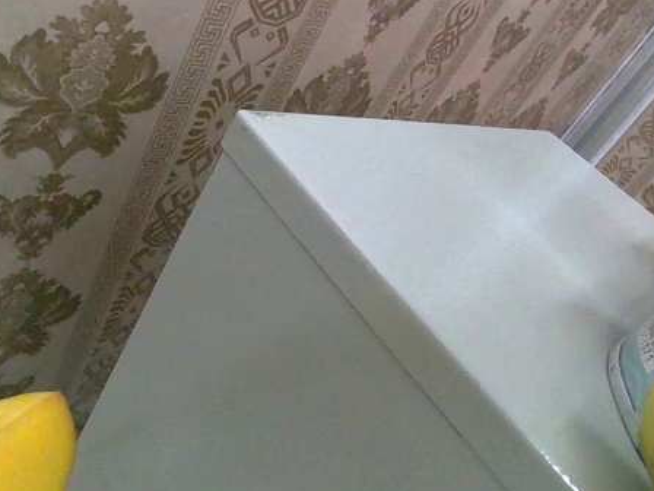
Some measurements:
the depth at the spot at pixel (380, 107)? 34.8 centimeters
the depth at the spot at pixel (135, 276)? 31.9 centimeters
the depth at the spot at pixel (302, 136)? 13.2 centimeters
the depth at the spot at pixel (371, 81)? 32.3 centimeters
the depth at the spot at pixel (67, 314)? 30.5 centimeters
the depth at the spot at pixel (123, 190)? 26.4 centimeters
